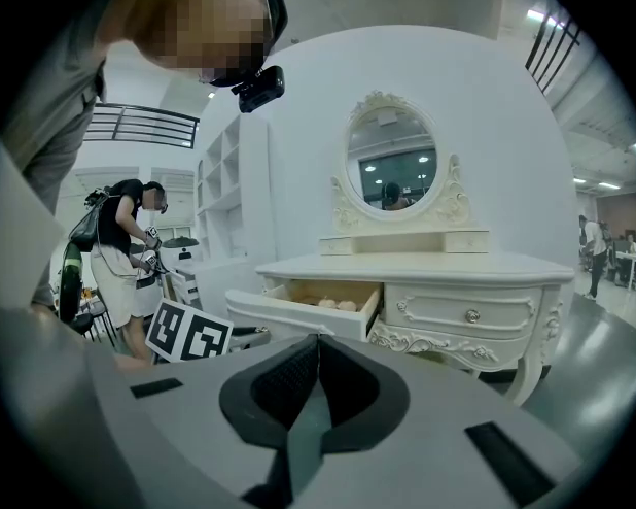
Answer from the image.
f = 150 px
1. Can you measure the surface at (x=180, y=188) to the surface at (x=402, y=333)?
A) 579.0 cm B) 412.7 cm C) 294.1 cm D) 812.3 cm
B)
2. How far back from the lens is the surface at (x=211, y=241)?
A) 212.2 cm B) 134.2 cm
B)
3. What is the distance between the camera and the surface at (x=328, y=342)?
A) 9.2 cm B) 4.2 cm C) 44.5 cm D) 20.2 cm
A)
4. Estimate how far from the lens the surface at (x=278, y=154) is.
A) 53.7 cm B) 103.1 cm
B)
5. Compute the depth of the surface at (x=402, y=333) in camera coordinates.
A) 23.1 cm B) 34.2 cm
B)
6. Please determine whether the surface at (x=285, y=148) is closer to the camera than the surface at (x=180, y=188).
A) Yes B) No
A)
